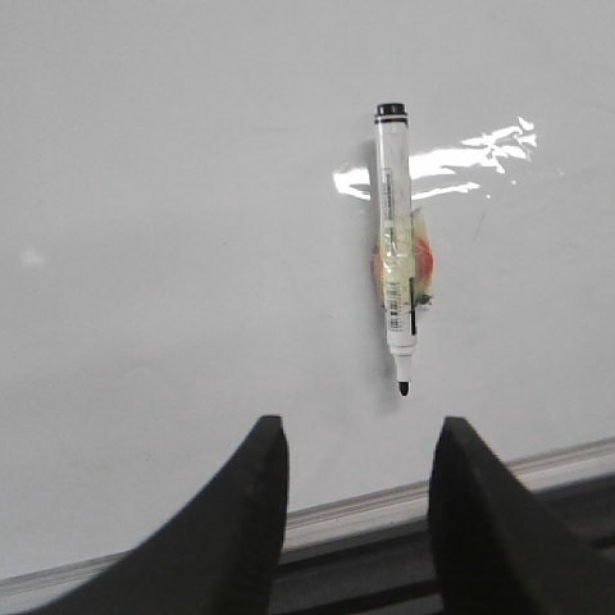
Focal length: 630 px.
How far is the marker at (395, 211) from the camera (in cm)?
30.1
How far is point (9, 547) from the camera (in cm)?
31.9
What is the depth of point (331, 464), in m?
0.33
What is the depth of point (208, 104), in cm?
30.1
